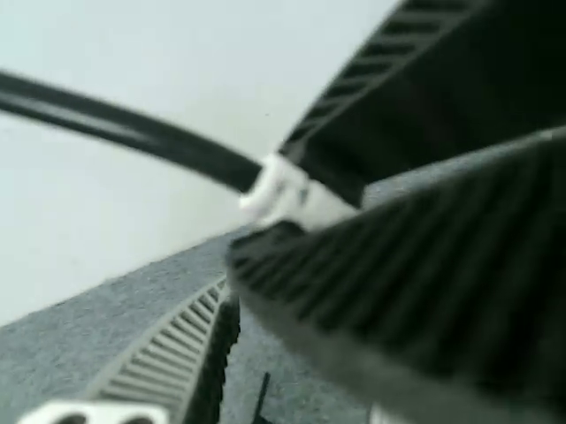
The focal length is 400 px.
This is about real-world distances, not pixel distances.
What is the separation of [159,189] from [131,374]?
34.8 centimetres

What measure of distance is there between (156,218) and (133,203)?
0.106ft

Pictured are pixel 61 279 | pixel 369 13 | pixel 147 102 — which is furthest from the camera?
pixel 369 13

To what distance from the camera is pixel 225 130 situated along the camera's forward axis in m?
0.422

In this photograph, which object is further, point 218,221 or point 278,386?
point 218,221

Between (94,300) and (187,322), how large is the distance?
356 mm

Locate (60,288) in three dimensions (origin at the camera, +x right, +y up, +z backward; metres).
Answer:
(-0.222, -0.077, -0.404)

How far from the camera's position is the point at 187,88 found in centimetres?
38.0

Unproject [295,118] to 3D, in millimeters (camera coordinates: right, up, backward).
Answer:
(17, 109, -463)

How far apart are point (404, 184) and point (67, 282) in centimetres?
41.9

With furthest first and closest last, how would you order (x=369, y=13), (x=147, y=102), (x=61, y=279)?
(x=369, y=13), (x=61, y=279), (x=147, y=102)

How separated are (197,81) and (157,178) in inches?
4.12

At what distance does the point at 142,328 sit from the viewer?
374 mm

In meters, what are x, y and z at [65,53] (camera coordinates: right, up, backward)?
(-0.169, 0.125, -0.315)

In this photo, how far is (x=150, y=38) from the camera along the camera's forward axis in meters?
0.343

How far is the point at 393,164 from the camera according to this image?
6.4cm

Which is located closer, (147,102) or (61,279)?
(147,102)

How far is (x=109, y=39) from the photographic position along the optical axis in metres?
0.327

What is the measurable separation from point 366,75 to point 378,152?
0.012m

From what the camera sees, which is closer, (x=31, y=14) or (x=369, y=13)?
(x=31, y=14)

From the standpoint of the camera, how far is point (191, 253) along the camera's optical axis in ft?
1.484

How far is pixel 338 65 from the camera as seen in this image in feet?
1.511

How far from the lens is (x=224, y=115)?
413 millimetres
